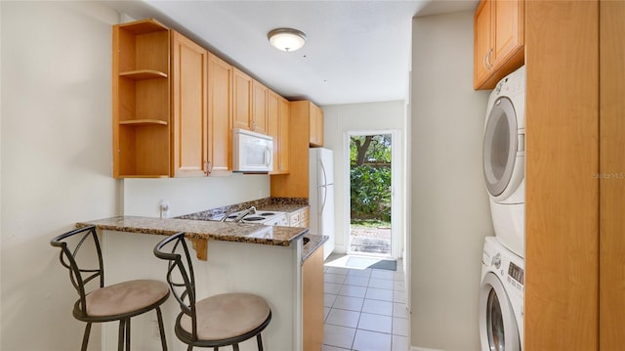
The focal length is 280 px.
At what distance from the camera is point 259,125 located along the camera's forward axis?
10.8ft

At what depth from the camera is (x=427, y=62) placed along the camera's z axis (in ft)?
6.77

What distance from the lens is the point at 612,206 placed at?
125 centimetres

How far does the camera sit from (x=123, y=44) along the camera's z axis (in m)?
2.02

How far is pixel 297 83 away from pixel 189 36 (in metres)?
1.49

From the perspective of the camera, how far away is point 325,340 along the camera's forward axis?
7.64ft

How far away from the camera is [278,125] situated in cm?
383

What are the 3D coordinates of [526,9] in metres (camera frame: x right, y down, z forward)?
(1.02, -0.79, 1.33)

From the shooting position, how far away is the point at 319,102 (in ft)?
14.9

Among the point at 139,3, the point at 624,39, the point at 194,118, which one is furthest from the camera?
the point at 194,118

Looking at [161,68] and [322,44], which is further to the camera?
[322,44]

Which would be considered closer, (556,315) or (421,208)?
(556,315)

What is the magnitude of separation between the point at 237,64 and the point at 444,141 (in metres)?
2.17

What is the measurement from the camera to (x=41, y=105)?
160 centimetres

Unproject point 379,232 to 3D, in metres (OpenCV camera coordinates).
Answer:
(1.16, 0.98, 4.87)

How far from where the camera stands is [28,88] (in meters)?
1.54

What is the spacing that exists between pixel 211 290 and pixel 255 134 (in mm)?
1750

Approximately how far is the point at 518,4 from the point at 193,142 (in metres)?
2.24

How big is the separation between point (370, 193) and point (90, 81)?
156 inches

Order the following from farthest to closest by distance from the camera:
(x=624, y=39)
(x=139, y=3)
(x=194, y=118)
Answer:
(x=194, y=118) > (x=139, y=3) > (x=624, y=39)

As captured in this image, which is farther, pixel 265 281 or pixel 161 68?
pixel 161 68

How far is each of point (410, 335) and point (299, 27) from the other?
8.20 ft

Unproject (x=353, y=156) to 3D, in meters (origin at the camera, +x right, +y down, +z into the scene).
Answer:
(0.69, -0.32, 4.80)
